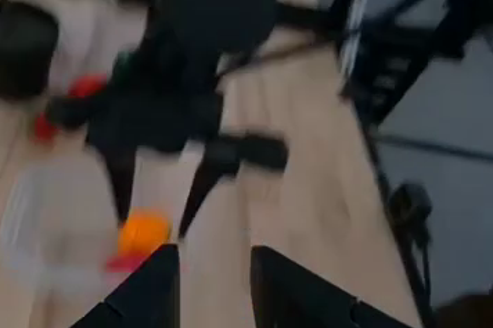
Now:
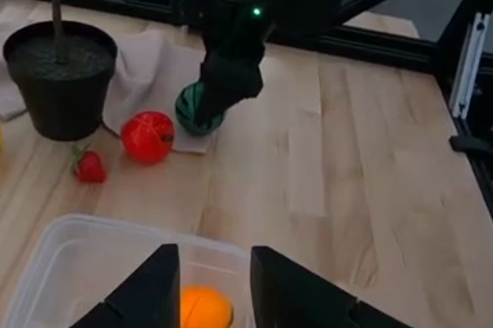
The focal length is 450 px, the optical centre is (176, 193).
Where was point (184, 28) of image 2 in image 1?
[114, 1]
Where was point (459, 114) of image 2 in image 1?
[346, 71]
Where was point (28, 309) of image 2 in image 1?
[14, 234]
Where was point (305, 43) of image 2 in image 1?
hidden
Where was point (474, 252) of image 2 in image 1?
[352, 178]
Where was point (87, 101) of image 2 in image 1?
[36, 68]
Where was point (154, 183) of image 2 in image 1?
hidden
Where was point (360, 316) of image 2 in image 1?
on the gripper
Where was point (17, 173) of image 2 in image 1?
out of view
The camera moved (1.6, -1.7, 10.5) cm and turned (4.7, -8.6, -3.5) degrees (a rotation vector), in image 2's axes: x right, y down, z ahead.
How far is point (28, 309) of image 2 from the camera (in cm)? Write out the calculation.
In image 1: (14, 234)
Lens distortion: small
Corrected for the turn = (14, 234) rotated by (-4.7, 8.6, 3.5) degrees = (83, 261)
Parallax in x = 83 - 28 = 55 px
Pixels from centre = 83 - 176 = -93 px
Depth = (focal length · move right - pixels from centre · move ahead) / parallax = (450 · 1.6 - (-93) · 10.5) / 55 = (720 - (-976.5)) / 55 = 1696.5 / 55 = 30.8 cm
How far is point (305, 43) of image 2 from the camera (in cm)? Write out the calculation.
In image 1: hidden, so can't triangulate
Depth ≈ 72.8 cm
